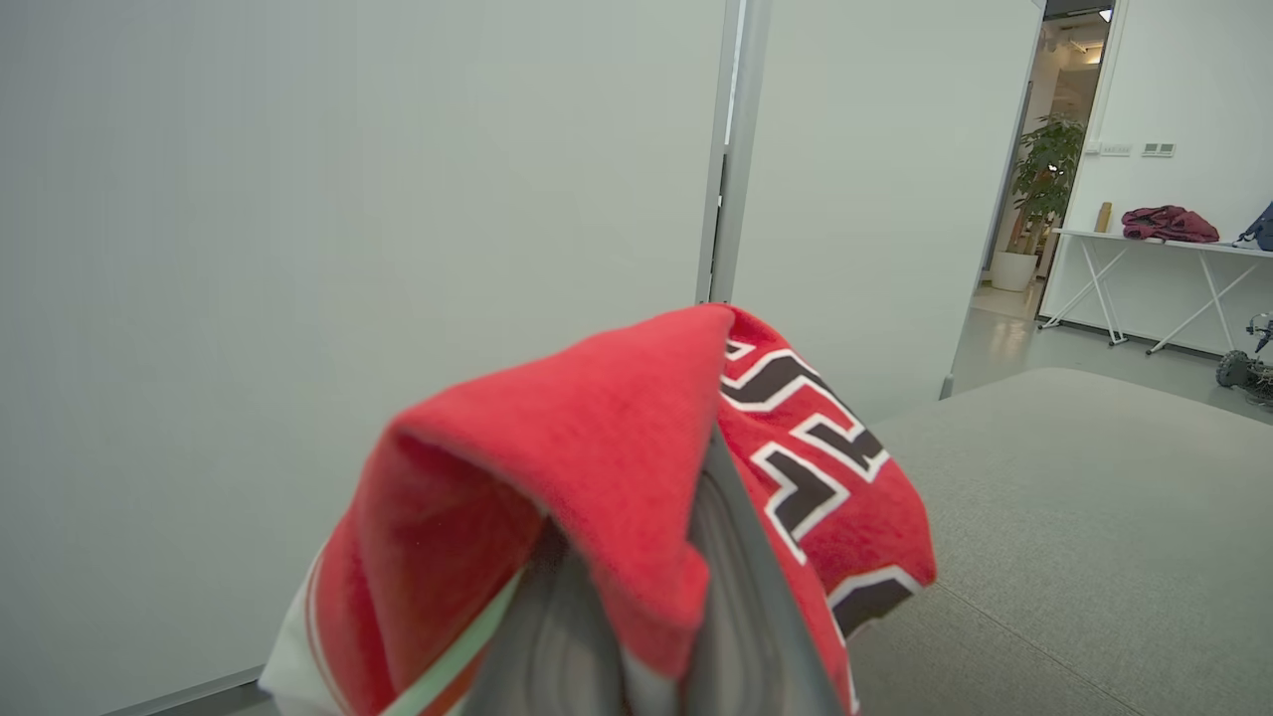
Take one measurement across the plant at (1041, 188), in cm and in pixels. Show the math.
Real size ≈ 113.0 cm
Edge pixels: (1027, 254), (1057, 115)
Apparent size = √((1057 − 1027)² + (254 − 115)²) = 142 px
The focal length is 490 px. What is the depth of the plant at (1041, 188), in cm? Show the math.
Depth = focal length × real size ÷ apparent size = 490 × 113.0 ÷ 142 = 389.9 cm
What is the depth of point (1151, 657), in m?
0.357
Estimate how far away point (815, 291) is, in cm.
96.1
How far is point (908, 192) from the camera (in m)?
1.041
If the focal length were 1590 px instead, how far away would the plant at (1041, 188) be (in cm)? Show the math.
Depth = focal length × real size ÷ apparent size = 1590 × 113.0 ÷ 142 = 1265.3 cm
